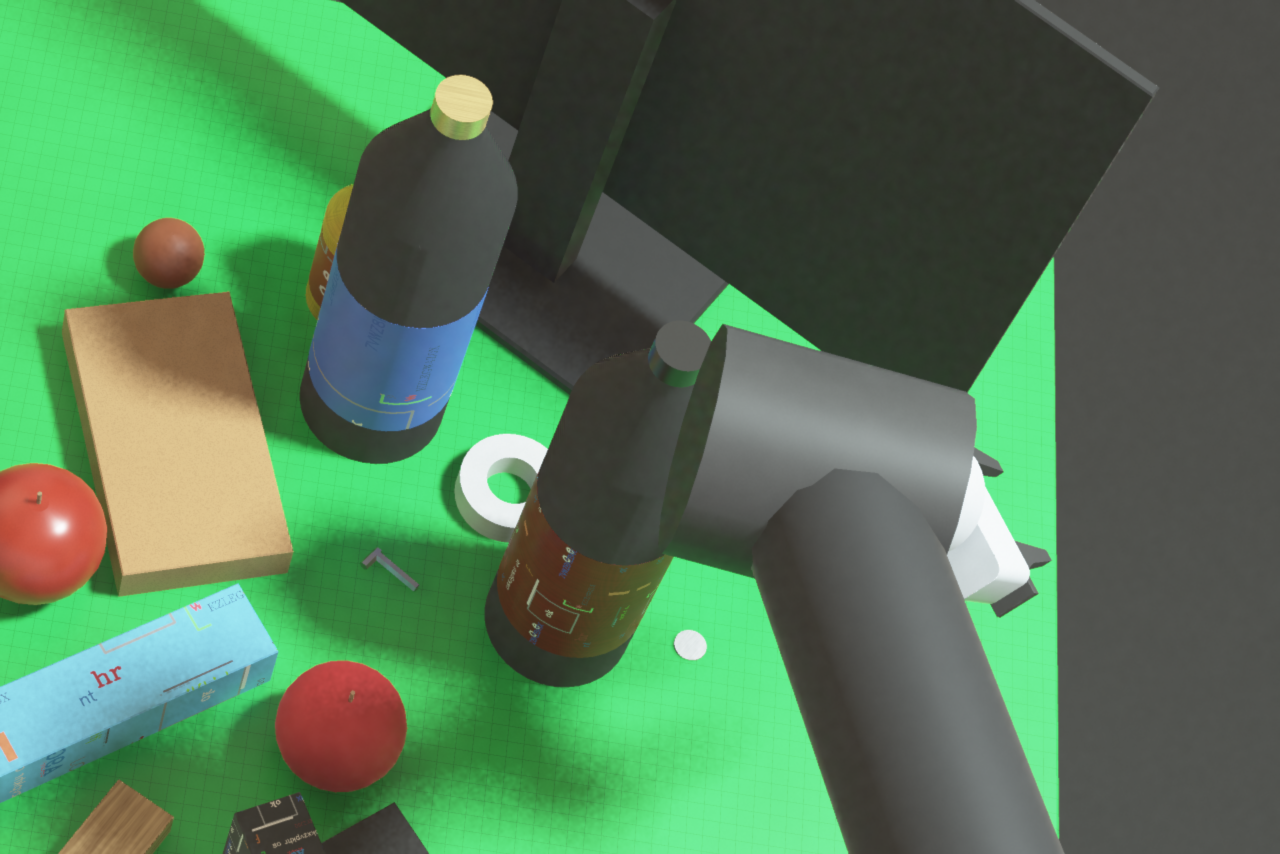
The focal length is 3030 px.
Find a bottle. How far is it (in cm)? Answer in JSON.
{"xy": [595, 517], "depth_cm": 159.9}
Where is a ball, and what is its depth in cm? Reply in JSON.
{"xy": [168, 253], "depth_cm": 180.5}
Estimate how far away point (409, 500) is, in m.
1.804
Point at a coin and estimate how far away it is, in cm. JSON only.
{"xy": [690, 645], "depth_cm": 179.6}
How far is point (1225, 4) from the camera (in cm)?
327.7
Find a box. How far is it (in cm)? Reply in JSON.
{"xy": [175, 443], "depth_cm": 175.5}
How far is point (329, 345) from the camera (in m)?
1.736
